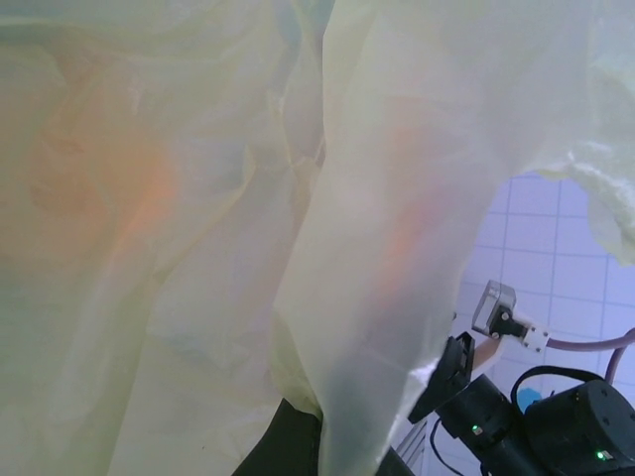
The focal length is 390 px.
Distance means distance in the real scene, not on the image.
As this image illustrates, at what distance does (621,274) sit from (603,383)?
473mm

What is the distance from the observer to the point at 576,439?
275 millimetres

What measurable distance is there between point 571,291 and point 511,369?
180 mm

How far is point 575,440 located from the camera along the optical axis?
276 millimetres

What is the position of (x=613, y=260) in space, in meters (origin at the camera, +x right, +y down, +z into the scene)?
(0.509, 0.035, 0.658)

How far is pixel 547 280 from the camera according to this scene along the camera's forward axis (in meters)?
0.71

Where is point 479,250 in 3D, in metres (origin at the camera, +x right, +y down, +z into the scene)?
(0.321, 0.021, 0.763)

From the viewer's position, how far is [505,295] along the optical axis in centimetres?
32.2

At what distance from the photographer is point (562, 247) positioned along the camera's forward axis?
69.8 cm

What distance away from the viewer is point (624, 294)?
65.1 centimetres

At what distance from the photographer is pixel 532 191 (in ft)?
2.38

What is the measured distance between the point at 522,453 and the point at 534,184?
559 mm

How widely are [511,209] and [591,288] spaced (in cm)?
19.1

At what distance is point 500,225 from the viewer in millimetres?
748

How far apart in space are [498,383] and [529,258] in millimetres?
245

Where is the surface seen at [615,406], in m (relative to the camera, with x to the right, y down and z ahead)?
(0.221, 0.123, 0.284)

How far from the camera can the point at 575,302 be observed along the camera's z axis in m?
0.68
